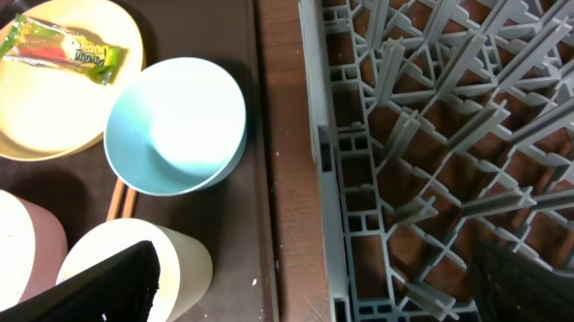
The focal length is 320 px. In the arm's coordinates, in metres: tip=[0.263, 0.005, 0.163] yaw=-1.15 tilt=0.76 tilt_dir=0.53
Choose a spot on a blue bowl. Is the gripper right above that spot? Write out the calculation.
Blue bowl: pixel (175, 135)
Spot straight below the gripper: (320, 263)
Offset right in the picture: about -0.140 m
Offset up in the picture: about 0.110 m
Picture right, in the arm's axes = (cos(yaw), sin(yaw)) = (cos(-1.15), sin(-1.15)) = (0.408, -0.913)
Picture up, in the arm's axes = (-sin(yaw), cos(yaw)) = (0.913, 0.408)
Move = offset right * picture right + offset up * picture up = -0.140 * (0.408, -0.913) + 0.110 * (0.913, 0.408) = (0.043, 0.173) m
Target = tip + move = (0.263, 0.005) + (0.043, 0.173) = (0.306, 0.178) m
Distance to move = sqrt(0.043^2 + 0.173^2) = 0.178 m
Lined up (within 0.02 m)? 0.178 >= 0.02, so no
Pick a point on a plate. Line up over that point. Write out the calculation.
Plate: pixel (54, 104)
Spot straight below the gripper: (320, 263)
Offset right in the picture: about -0.279 m
Offset up in the picture: about 0.150 m
Picture right, in the arm's axes = (cos(yaw), sin(yaw)) = (cos(-1.15), sin(-1.15)) = (0.408, -0.913)
Picture up, in the arm's axes = (-sin(yaw), cos(yaw)) = (0.913, 0.408)
Move = offset right * picture right + offset up * picture up = -0.279 * (0.408, -0.913) + 0.150 * (0.913, 0.408) = (0.023, 0.316) m
Target = tip + move = (0.263, 0.005) + (0.023, 0.316) = (0.286, 0.321) m
Distance to move = sqrt(0.023^2 + 0.316^2) = 0.317 m
Lined up before moving (within 0.02 m)? 0.317 >= 0.02, so no
